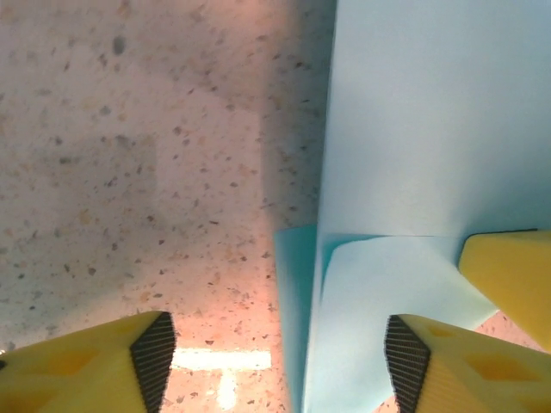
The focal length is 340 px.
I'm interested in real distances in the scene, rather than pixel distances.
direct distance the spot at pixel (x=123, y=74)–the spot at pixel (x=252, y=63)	1.7 inches
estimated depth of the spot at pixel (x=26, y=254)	3.7 inches
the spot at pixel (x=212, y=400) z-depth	4.9 inches
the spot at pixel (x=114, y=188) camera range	4.1 inches
